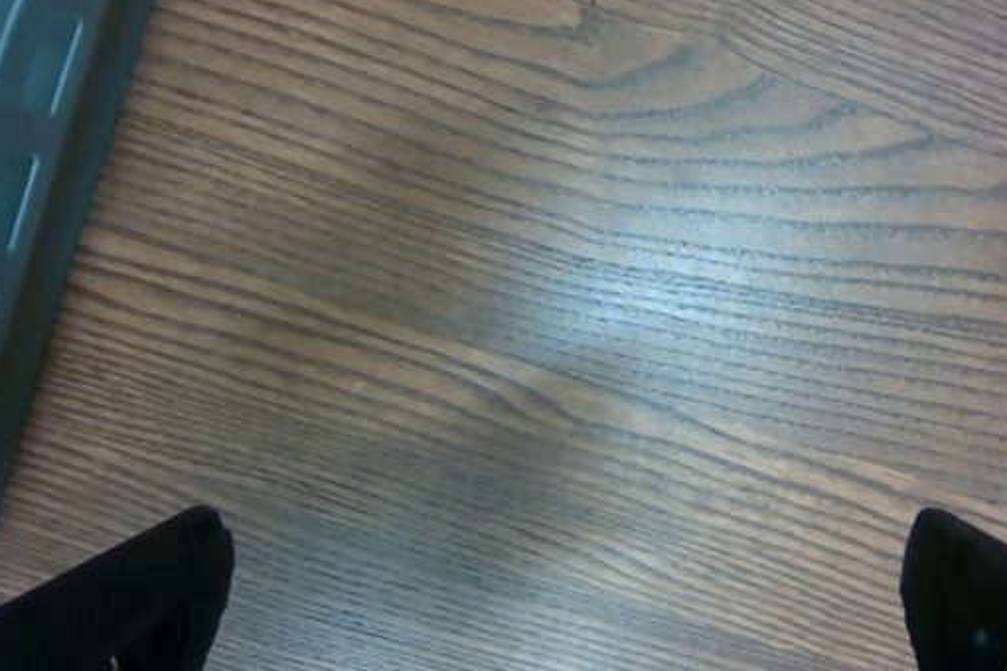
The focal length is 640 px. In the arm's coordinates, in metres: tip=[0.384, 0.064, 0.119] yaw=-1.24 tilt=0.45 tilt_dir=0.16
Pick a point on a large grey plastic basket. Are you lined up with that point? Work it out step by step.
Large grey plastic basket: at (32, 20)
Going straight down, the gripper lands at: (527, 409)
Gap right in the image ≈ -0.116 m
Gap up in the image ≈ 0.100 m
Image right, in the arm's axes = (cos(yaw), sin(yaw)) = (cos(-1.24), sin(-1.24)) = (0.325, -0.946)
Image up, in the arm's axes = (-sin(yaw), cos(yaw)) = (0.946, 0.325)
Move = gap right × image right + gap up × image up = -0.116 × (0.325, -0.946) + 0.100 × (0.946, 0.325) = (0.057, 0.142) m
Target = tip + move = (0.384, 0.064) + (0.057, 0.142) = (0.441, 0.206) m
Distance to move = √(0.057² + 0.142²) = 0.153 m
Lined up (within 0.02 m)? 0.153 ≥ 0.02, so no
